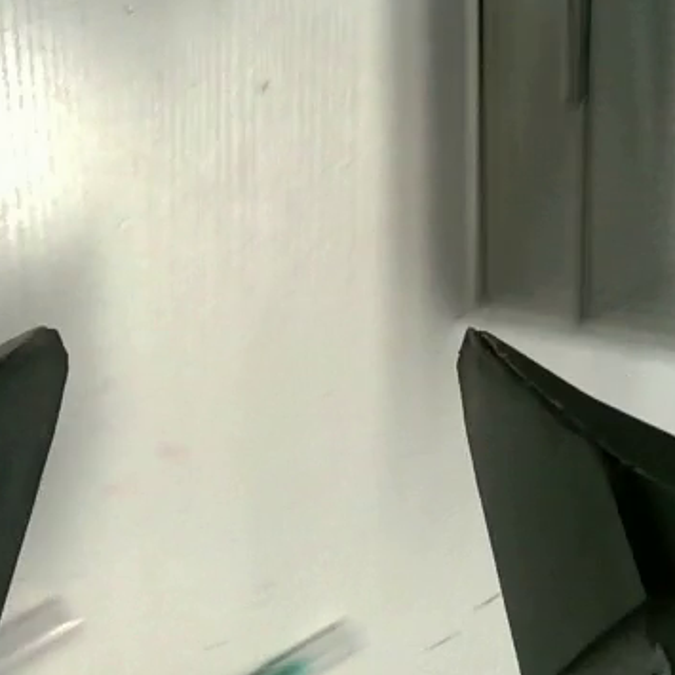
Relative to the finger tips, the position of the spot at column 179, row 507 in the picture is lower.
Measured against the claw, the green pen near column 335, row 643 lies right.
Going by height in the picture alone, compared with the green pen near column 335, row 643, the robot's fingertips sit higher.
